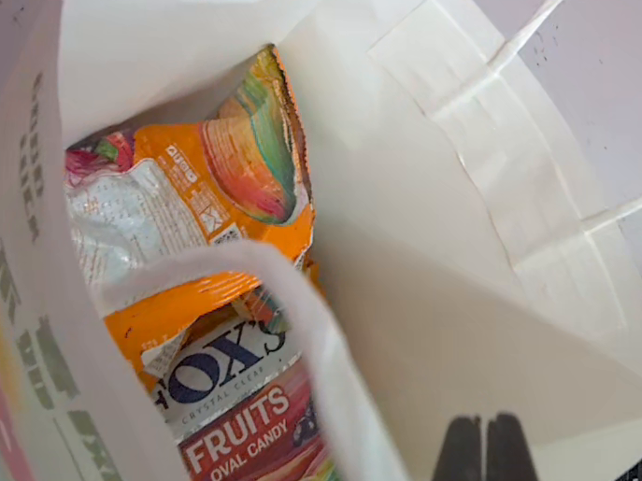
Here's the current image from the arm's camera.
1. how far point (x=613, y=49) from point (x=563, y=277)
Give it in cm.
56.4
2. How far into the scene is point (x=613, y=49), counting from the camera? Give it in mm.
696
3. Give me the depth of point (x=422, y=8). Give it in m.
0.250
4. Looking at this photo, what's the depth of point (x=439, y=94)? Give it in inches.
10.2
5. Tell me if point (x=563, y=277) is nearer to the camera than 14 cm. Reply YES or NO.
NO
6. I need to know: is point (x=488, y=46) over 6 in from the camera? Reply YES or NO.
YES
